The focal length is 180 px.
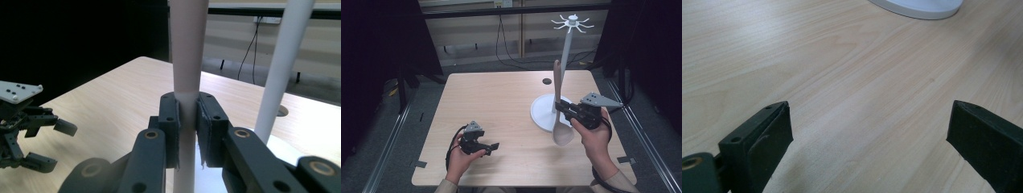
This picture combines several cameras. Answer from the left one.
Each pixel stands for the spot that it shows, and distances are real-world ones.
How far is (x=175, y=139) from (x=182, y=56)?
0.127 ft

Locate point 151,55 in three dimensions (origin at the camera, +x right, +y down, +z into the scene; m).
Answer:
(-0.168, -0.364, 1.577)

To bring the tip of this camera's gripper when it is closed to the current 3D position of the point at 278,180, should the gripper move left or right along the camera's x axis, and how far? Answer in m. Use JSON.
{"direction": "right", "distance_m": 0.021}

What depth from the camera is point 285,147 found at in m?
0.32

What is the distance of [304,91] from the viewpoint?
1.56m

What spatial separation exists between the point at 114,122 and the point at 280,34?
376mm

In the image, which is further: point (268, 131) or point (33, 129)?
point (33, 129)

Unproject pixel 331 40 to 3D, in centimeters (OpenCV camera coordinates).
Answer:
(107.7, -37.9, 116.5)

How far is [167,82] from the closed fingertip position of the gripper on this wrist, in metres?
0.45

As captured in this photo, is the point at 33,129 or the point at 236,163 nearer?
the point at 236,163

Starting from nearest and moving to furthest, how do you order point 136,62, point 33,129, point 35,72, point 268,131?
point 268,131, point 33,129, point 136,62, point 35,72

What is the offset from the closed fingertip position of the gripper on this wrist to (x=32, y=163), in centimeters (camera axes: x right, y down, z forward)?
(-20.4, 8.9, 13.4)

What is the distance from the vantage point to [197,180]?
0.28 metres

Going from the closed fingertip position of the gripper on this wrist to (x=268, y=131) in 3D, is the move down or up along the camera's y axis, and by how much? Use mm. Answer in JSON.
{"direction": "down", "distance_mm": 36}

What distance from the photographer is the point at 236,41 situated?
1.50m

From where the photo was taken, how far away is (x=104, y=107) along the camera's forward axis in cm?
48.0

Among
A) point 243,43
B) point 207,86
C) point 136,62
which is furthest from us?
point 243,43

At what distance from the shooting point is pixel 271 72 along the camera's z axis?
6.90 inches

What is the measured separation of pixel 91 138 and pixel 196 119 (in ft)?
1.17

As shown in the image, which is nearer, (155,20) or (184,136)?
(184,136)

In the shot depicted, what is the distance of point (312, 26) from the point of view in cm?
117.7

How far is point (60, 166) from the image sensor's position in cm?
33.2

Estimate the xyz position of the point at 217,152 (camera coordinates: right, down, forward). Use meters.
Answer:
(0.021, 0.026, 0.079)

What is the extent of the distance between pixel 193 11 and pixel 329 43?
1575 mm

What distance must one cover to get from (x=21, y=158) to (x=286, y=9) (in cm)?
35.5

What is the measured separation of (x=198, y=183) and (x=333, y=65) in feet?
4.96

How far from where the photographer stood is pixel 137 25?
147.0 cm
